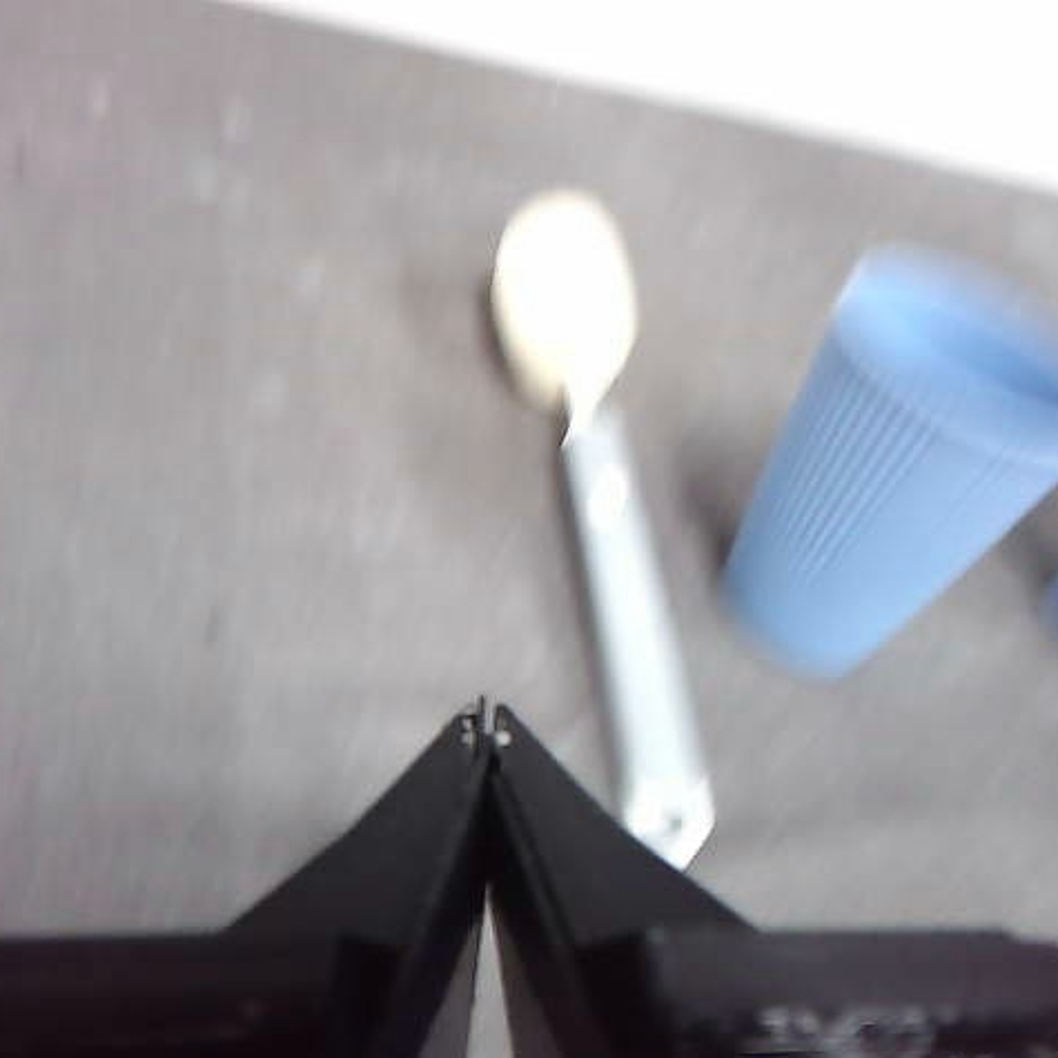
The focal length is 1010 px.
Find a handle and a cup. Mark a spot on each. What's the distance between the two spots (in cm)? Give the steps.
Handle: at (662, 780), depth ~ 27.5 cm
Cup: at (945, 410), depth ~ 26.3 cm
Difference across the image ~ 12.2 cm
Depth difference = 27.5 - 26.3 = 1.2 cm
Total distance = sqrt(difference across the image**2 + depth difference**2) = sqrt(12.2**2 + 1.2**2) = 12.3 cm
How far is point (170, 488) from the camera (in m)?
0.314
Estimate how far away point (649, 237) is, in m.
0.574
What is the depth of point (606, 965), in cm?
6.4
